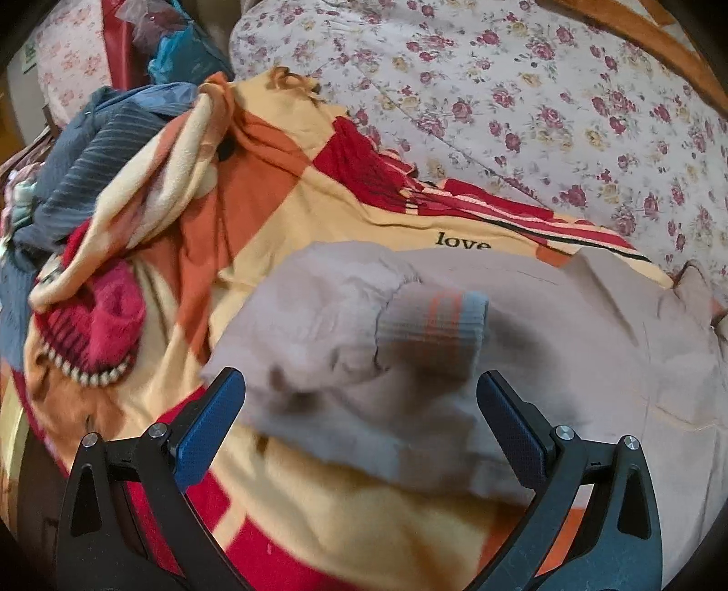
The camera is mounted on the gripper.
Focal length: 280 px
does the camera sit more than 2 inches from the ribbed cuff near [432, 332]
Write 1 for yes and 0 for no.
1
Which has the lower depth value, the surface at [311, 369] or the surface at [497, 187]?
the surface at [311, 369]
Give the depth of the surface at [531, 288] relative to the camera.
~6.9 inches
